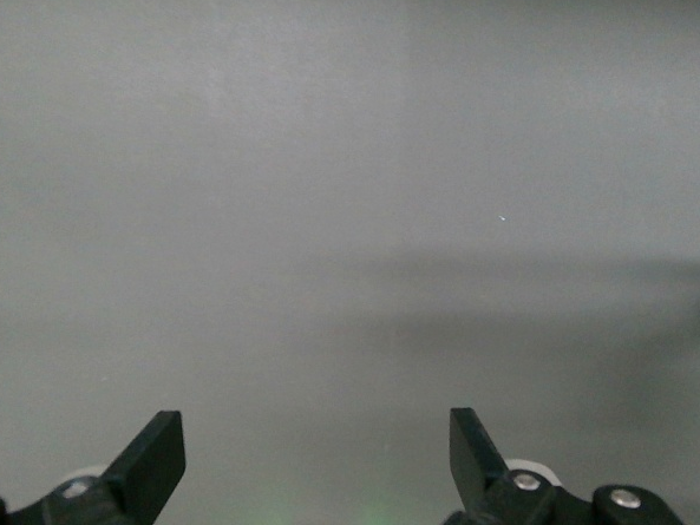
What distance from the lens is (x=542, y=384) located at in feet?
1.97

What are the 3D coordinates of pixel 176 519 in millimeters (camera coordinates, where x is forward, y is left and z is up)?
(649, 250, -371)

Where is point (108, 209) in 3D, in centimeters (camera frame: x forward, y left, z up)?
(54.1, 28.9, 6.3)

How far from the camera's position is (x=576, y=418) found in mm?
612

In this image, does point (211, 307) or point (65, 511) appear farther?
point (211, 307)

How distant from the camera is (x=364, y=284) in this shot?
566 mm

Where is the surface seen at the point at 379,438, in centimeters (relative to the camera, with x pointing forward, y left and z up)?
(61.8, -4.0, -23.9)

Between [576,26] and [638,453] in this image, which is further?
[638,453]

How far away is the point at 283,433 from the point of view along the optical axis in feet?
2.02

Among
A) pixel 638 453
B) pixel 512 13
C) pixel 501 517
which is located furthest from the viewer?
pixel 638 453

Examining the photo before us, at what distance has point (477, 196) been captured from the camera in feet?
1.77

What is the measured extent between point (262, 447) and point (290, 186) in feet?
1.17

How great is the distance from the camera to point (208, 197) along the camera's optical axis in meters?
0.54

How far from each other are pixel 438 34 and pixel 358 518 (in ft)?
2.10

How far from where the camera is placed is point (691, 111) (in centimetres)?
51.9

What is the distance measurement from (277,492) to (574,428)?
0.42m

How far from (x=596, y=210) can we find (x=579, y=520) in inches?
20.57

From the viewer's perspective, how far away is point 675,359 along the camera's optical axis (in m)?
0.59

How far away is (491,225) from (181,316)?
1.311 feet

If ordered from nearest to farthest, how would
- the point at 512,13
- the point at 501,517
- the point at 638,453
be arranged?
the point at 501,517 < the point at 512,13 < the point at 638,453

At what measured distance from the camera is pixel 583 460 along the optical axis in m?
0.63

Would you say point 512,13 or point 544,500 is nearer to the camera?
point 544,500

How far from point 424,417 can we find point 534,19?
19.49 inches
